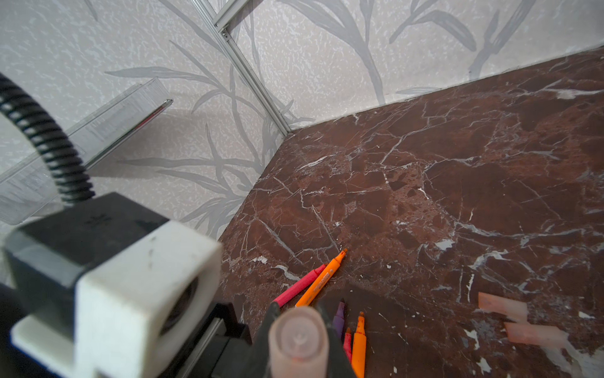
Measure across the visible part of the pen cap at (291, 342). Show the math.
Actual size: about 1.9 cm
Edges: (268, 342), (328, 342)
Size in pixels = 328 - 268 = 60 px
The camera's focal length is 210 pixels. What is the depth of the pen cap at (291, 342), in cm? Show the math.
Depth = focal length * actual size / size in pixels = 210 * 1.9 / 60 = 6.7 cm
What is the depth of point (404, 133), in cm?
46.6
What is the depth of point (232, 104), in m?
0.731
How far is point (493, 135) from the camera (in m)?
0.345
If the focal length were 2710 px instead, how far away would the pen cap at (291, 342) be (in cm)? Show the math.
Depth = focal length * actual size / size in pixels = 2710 * 1.9 / 60 = 85.8 cm
